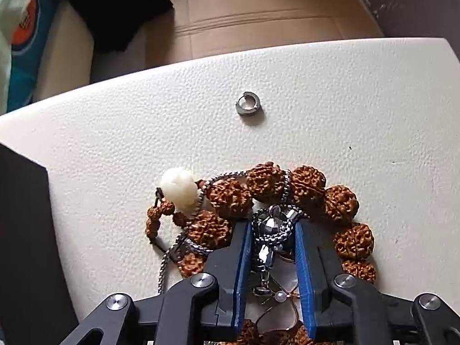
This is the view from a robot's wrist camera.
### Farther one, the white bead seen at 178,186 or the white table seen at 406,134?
the white table

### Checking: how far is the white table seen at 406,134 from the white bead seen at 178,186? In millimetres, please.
124 mm

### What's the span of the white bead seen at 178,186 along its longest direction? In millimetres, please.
21 mm

